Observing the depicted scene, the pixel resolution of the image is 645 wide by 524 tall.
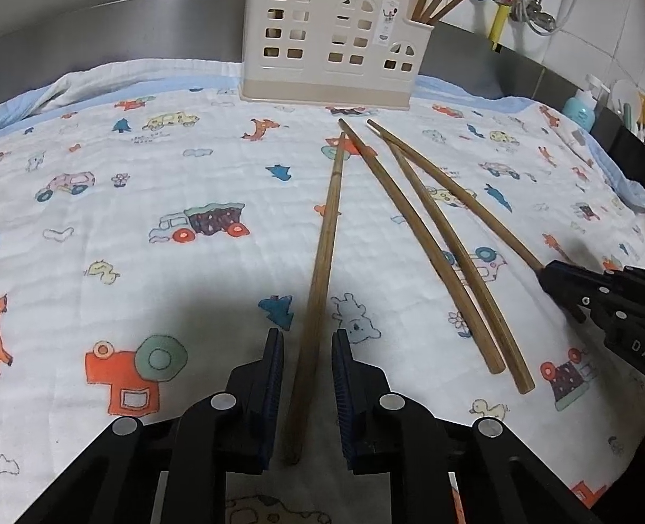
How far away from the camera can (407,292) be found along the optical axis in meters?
0.16

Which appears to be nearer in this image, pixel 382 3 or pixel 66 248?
pixel 66 248

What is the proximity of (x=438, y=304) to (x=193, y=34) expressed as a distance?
38.0 centimetres

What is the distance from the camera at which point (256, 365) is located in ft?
0.33

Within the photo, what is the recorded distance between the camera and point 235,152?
0.22 m

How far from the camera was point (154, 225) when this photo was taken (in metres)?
0.16

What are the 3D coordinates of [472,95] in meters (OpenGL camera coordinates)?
(0.271, 0.295, -0.481)

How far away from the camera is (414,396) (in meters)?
0.12

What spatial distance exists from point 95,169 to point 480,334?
0.26 metres

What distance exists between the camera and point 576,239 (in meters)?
0.23

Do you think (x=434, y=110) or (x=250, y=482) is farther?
(x=434, y=110)

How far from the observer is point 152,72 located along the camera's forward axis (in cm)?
28.5

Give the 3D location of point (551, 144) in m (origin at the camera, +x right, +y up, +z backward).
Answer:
(0.372, 0.186, -0.402)

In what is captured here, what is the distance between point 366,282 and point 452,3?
30.7 cm

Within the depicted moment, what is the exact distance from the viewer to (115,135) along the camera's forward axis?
21.6cm

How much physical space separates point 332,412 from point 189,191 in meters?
0.15

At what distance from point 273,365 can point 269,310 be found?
42 millimetres

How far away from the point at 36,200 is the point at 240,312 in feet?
0.57

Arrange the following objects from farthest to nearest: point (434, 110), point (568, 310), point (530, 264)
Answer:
point (434, 110)
point (530, 264)
point (568, 310)

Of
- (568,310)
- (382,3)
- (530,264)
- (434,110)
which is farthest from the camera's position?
(434,110)

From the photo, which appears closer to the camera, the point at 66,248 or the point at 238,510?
the point at 238,510

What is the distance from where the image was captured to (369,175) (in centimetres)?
22.4

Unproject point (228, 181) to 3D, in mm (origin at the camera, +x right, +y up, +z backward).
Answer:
(-59, 51, -194)
